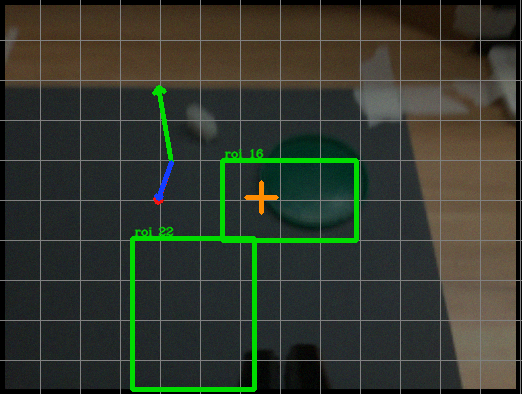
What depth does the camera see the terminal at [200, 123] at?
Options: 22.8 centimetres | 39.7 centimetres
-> 39.7 centimetres
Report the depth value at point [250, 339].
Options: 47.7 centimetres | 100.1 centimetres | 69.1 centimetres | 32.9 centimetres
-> 32.9 centimetres
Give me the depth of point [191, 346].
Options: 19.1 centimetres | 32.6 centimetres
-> 32.6 centimetres
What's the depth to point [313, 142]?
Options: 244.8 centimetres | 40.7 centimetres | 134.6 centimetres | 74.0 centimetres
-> 40.7 centimetres
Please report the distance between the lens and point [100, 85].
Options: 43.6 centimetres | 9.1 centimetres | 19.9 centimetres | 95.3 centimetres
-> 43.6 centimetres
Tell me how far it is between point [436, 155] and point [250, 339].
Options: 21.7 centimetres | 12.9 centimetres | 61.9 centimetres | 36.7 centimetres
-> 21.7 centimetres
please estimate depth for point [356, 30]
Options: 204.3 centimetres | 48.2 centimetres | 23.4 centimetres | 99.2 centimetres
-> 48.2 centimetres
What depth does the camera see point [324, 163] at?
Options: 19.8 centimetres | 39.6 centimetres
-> 39.6 centimetres
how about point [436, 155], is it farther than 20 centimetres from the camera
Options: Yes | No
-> Yes
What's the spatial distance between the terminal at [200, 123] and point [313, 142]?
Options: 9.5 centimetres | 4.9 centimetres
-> 9.5 centimetres
